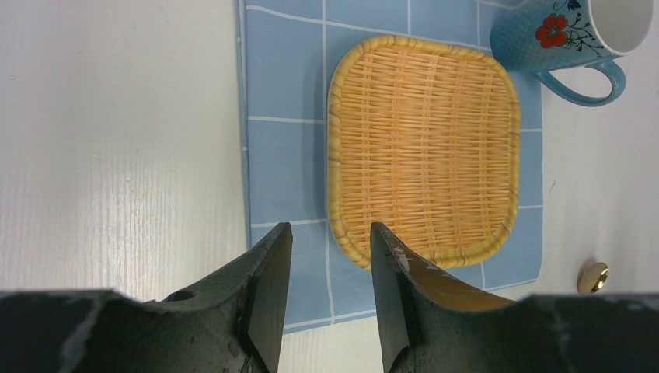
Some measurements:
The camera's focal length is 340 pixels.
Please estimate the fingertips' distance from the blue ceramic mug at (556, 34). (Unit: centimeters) 25.7 centimeters.
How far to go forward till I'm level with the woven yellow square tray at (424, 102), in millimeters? 170 millimeters more.
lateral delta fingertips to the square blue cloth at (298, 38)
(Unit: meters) Should be 0.026 meters left.
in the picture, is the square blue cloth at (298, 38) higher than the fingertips Yes.
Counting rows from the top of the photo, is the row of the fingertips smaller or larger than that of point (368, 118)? The row number is larger for the fingertips.
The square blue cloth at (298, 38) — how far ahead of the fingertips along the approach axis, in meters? Something like 0.182 meters.
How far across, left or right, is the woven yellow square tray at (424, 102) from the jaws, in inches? I'd say 3.3 inches right.
